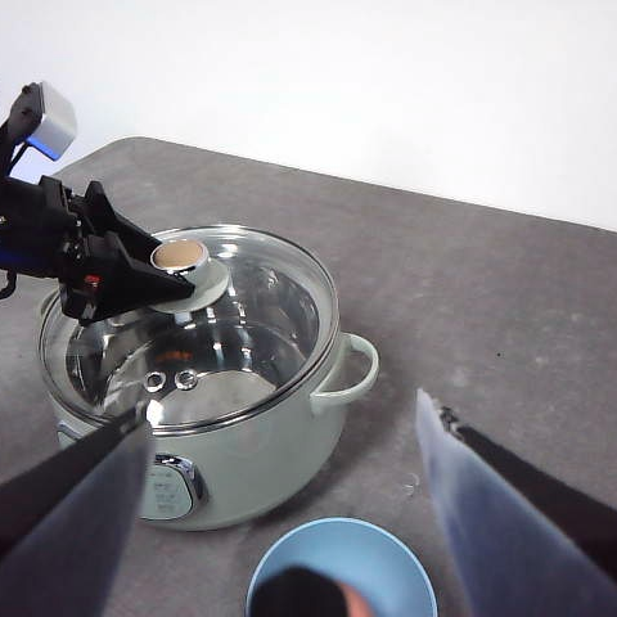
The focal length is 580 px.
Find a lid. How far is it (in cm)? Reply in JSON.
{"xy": [206, 365], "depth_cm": 58.1}
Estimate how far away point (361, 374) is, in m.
0.474
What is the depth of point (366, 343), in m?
0.454
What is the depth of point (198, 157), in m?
1.025
